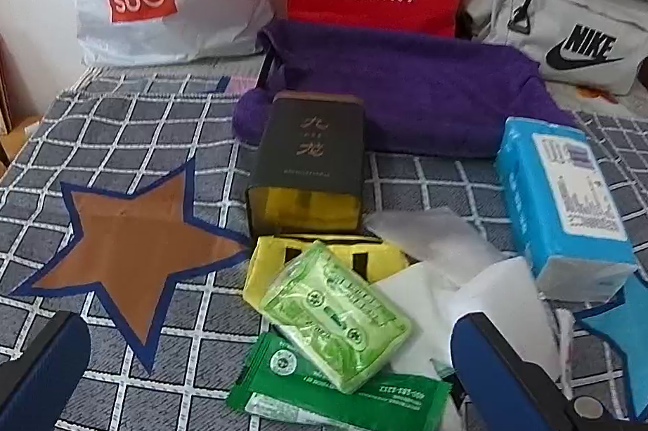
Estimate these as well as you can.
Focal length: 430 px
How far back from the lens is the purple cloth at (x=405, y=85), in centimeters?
48.0 centimeters
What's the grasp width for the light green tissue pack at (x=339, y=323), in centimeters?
5.5 centimeters
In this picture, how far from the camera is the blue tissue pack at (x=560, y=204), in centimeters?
27.0 centimeters
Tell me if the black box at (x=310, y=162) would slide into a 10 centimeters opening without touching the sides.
Yes
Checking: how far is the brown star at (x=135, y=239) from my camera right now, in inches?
13.0 inches
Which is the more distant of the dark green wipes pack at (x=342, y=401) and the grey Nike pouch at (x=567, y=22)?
The grey Nike pouch
